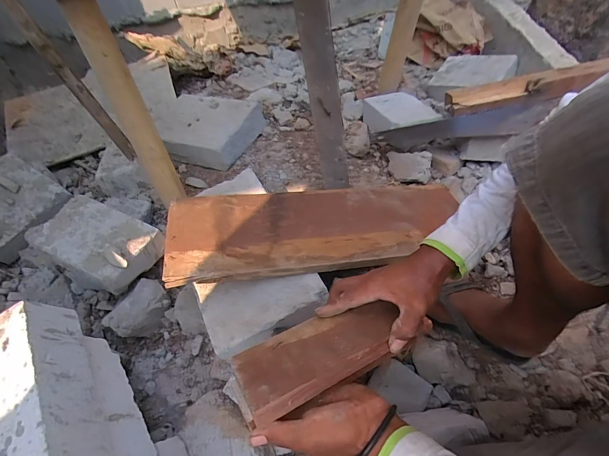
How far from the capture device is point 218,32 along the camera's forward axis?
134.5 cm

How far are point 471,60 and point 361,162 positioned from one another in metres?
0.593

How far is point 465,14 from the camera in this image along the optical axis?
108.4 cm

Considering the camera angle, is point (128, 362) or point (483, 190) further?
point (128, 362)

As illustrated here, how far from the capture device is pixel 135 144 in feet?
2.120

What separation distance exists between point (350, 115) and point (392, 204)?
1.454 ft

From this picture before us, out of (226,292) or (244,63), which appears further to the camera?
(244,63)

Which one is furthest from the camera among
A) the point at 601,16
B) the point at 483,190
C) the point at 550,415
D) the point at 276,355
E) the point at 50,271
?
the point at 601,16

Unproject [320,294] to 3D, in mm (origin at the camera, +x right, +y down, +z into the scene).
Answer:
(26, 110, 521)

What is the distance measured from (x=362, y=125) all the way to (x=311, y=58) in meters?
0.395

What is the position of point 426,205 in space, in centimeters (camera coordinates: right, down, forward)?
(25.6, -4.7, 66.5)

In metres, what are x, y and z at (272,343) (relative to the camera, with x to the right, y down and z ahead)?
(-0.039, 0.140, 0.382)

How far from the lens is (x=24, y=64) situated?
1264 mm

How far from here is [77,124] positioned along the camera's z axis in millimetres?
1022

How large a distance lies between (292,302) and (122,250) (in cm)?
32.7

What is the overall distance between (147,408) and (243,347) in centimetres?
23.3

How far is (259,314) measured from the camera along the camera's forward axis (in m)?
0.508

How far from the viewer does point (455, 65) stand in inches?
41.22

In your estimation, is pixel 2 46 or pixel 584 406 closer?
pixel 584 406

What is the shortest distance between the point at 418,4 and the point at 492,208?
691 millimetres

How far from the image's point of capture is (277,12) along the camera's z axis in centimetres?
136.1

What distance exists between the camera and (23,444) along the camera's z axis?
0.294 m

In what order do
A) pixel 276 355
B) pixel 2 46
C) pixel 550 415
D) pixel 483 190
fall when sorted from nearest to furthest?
1. pixel 276 355
2. pixel 483 190
3. pixel 550 415
4. pixel 2 46
